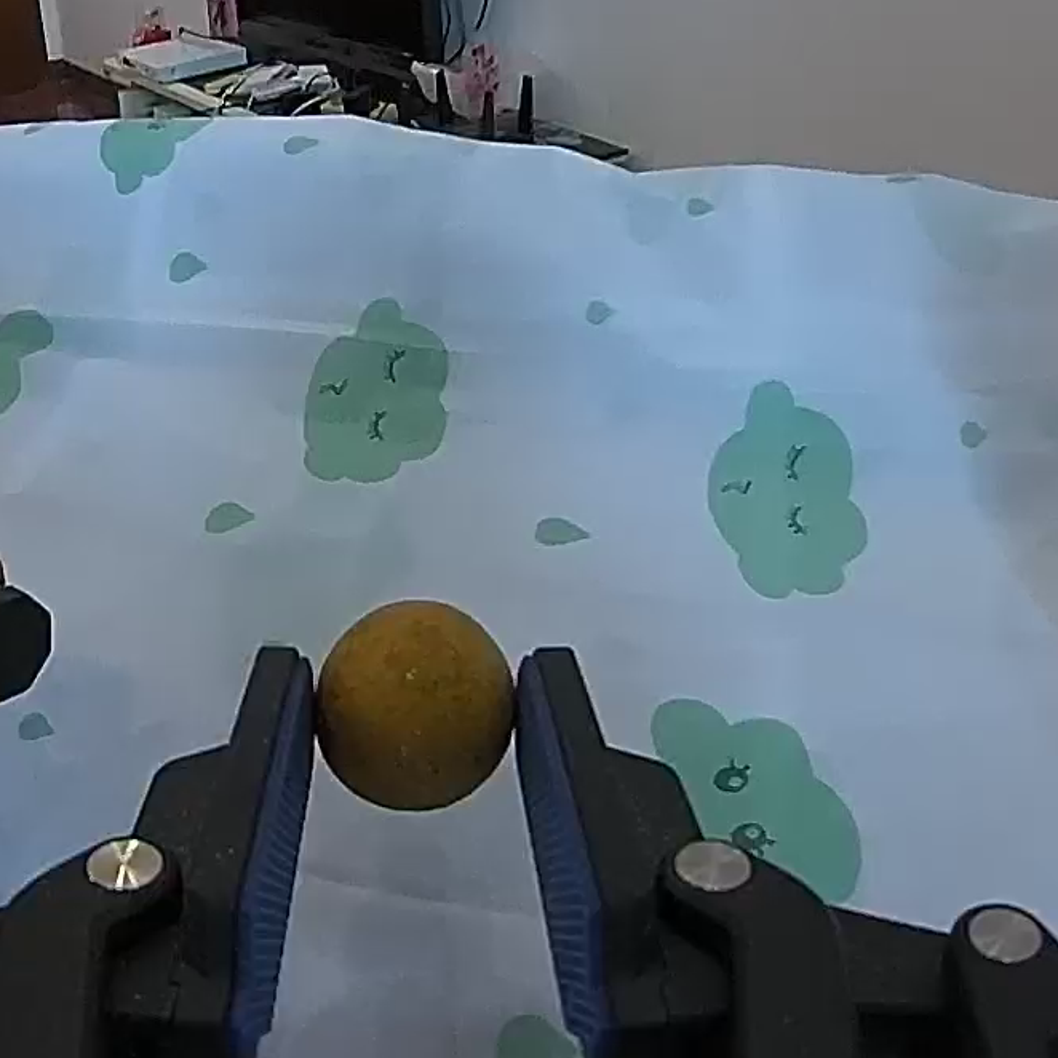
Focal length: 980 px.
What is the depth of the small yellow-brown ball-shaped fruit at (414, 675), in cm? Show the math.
True size ≈ 2.7 cm
Opposite edges: (414, 601), (414, 809)
Apparent size = 809 - 601 = 208 px
Depth = focal length × true size / apparent size = 980 × 2.7 / 208 = 12.7 cm
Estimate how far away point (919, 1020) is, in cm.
6.2
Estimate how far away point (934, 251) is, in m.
0.26
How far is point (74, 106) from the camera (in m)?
3.48
